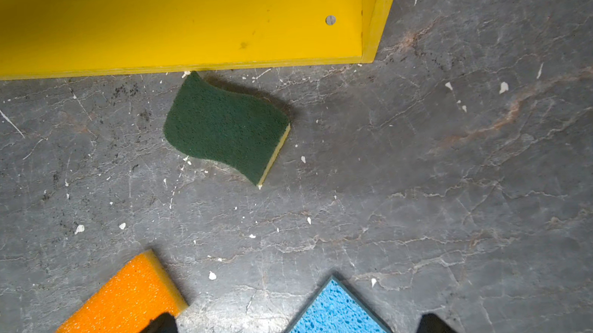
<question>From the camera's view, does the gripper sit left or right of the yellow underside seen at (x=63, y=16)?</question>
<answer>Right.</answer>
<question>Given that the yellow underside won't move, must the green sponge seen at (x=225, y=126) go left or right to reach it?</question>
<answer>Left.</answer>
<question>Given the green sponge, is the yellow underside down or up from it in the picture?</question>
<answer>Up.</answer>
